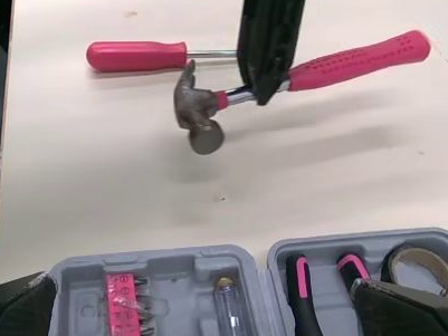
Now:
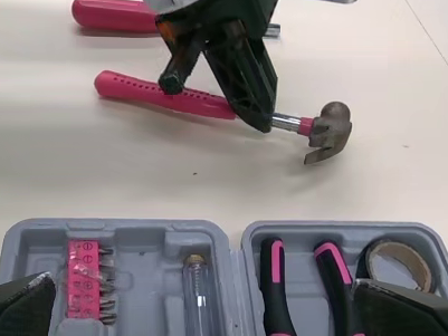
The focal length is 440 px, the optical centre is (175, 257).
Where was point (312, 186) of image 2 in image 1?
[329, 201]
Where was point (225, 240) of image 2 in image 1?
[251, 261]
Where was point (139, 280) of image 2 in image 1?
[174, 306]
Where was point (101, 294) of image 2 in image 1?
[140, 322]
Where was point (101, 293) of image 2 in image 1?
[140, 321]
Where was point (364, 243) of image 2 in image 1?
[386, 252]
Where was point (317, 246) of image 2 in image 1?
[340, 258]
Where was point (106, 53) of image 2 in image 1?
[122, 92]
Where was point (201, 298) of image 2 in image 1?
[234, 318]
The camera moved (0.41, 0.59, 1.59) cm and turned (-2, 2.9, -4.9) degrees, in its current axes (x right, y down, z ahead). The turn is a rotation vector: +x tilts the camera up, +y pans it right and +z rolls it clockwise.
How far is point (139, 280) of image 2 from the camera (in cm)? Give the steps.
Match in image 1: (174, 306)
Lens distortion: small
Corrected for the turn = (174, 306) rotated by (2, -2.9, 4.9) degrees = (148, 289)
Shift in x = 148 − 139 = 9 px, too small to triangulate
Estimated depth ≈ 23.2 cm
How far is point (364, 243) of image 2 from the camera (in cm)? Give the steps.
Match in image 1: (386, 252)
Lens distortion: small
Corrected for the turn = (386, 252) rotated by (2, -2.9, 4.9) degrees = (360, 254)
Shift in y = 254 − 243 = 11 px
Pixels from centre = 254 − 257 = -3 px
Depth = (focal length × move down − pixels from centre × move ahead) / shift = (440 × 0.59 − (-3) × 1.59) / 11 = (259.6 − (-4.77)) / 11 = 264.37 / 11 = 24.0 cm
